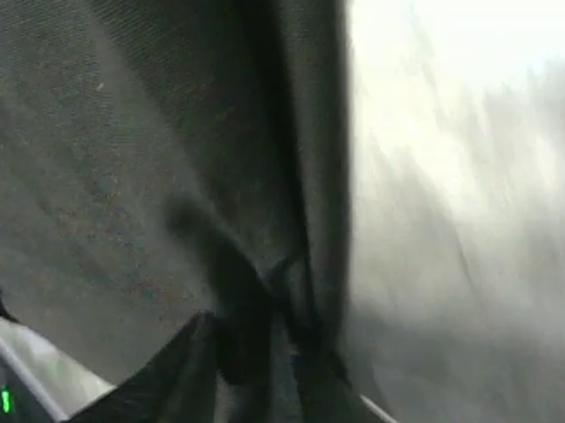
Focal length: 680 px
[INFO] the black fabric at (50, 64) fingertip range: 6.7 cm.
